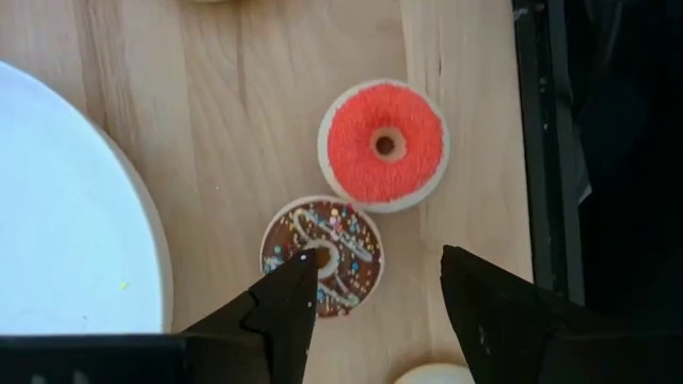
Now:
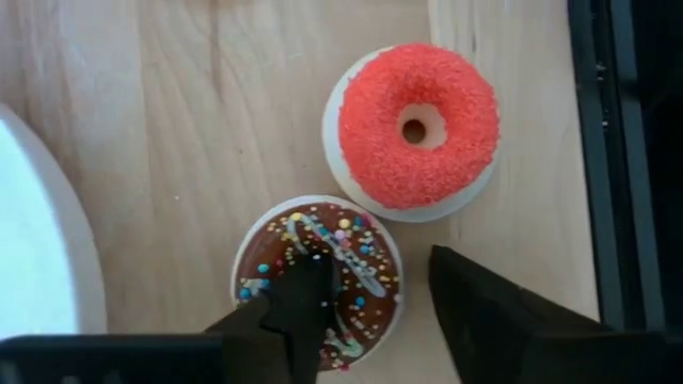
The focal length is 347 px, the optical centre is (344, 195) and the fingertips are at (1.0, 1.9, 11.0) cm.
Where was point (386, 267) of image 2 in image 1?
[370, 239]
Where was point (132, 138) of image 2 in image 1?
[182, 142]
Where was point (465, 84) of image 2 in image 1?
[419, 115]
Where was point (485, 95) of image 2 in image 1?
[433, 123]
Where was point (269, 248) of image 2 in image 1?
[281, 235]
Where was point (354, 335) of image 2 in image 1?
[353, 292]
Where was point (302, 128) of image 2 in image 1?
[307, 134]
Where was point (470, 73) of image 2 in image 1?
[423, 106]
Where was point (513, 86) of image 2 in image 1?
[471, 100]
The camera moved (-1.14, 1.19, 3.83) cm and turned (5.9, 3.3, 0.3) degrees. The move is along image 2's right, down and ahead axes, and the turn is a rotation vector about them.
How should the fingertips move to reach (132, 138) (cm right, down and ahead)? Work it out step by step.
Same point in image 1: (182, 142)
Lens distortion: small
With the camera's turn undone = (182, 142) rotated by (-5.9, -3.3, -0.3) degrees = (159, 178)
Parallax in y = 178 - 138 = 40 px
Pixels from centre = 178 - 195 = -17 px
Depth = (focal length * move down - pixels from centre * move ahead) / parallax = (347 * 1.19 - (-17) * 3.83) / 40 = (412.93 - (-65.11)) / 40 = 478.04 / 40 = 12.0 cm
Right of the camera = (x - centre x) * depth / focal length = (132 - 344) * 12.0 / 347 = -7.3 cm
Down from the camera = (y - centre y) * depth / focal length = (138 - 195) * 12.0 / 347 = -2.0 cm
Offset = (right, down, depth) - fingertips = (-7.3, -2.0, 12.0) - (1.0, 1.9, 11.0) = (-8.3, -3.9, 1.0) cm
Is that point where the fingertips would close? no
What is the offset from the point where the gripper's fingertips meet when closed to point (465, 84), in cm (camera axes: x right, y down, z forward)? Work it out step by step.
Same point in image 1: (419, 115)
Lens distortion: small
With the camera's turn undone = (419, 115) rotated by (-5.9, -3.3, -0.3) degrees = (397, 152)
Parallax in x = 397 - 465 = -68 px
Pixels from centre = 397 - 344 = 53 px
Depth = (focal length * move right - pixels from centre * move ahead) / parallax = (347 * (-1.14) - 53 * 3.83) / (-68) = (-395.58 - 202.99) / (-68) = -598.57 / (-68) = 8.8 cm
Right of the camera = (x - centre x) * depth / focal length = (465 - 344) * 8.8 / 347 = 3.1 cm
Down from the camera = (y - centre y) * depth / focal length = (84 - 195) * 8.8 / 347 = -2.8 cm
Offset = (right, down, depth) - fingertips = (3.1, -2.8, 8.8) - (1.0, 1.9, 11.0) = (2.1, -4.7, -2.2) cm
Is that point where the fingertips would close? no
